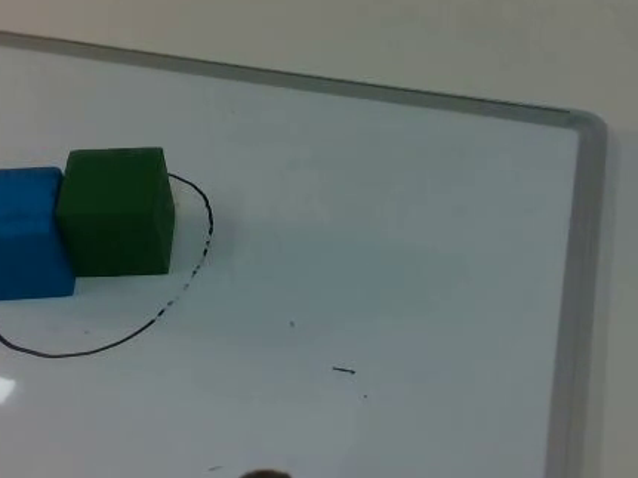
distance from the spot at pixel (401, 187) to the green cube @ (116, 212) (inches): 6.7
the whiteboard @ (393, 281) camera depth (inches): 18.9
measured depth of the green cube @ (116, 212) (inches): 17.8
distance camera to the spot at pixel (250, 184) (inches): 21.1
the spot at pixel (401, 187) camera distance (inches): 21.0
